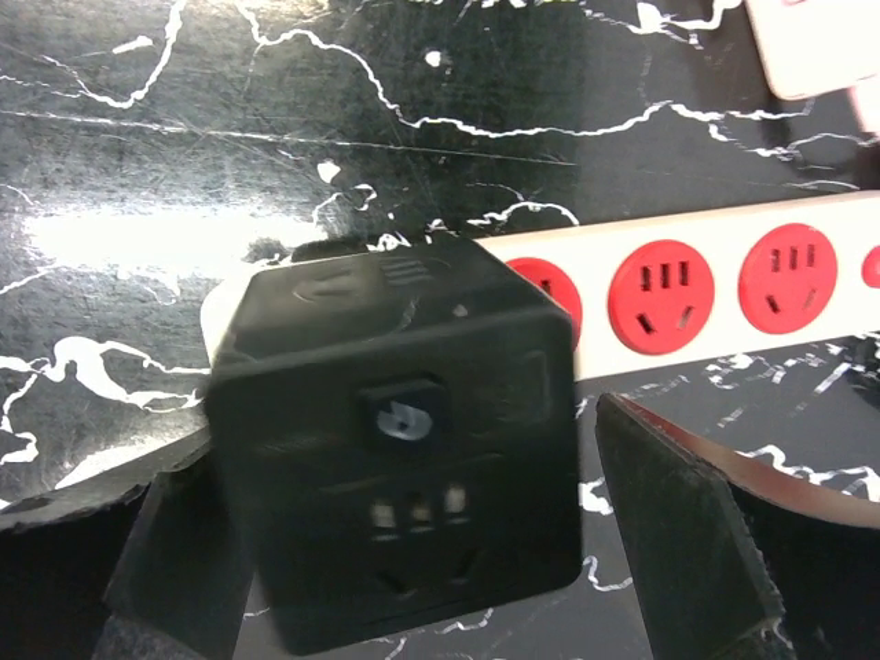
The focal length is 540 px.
Once the picture is rotated 180 degrees, which would have the smaller top-origin y pixel value, the white power strip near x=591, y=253 or the black cube plug?
Answer:
The black cube plug.
In a depth visualization where nearer surfaces are drawn brighter, which would appear darker, the white power strip or the black cube plug?
Answer:
The white power strip.
In a nearest-first ordering of the black cube plug and the white power strip by distance from the camera, would placing the white power strip first be correct or wrong?
Answer:
Wrong.
Scanning the gripper right-to-left across the camera view, does it line up with the white power strip before or after crossing where it is now?
Answer:
Before.
If the gripper pushed the white power strip sideways away from itself, which way would the white power strip slide, left or right, from the camera's view?
Answer:
Right.
Scanning the photo bottom row first and moving up, which gets encountered earlier, the white power strip or the black cube plug?
Answer:
The black cube plug.
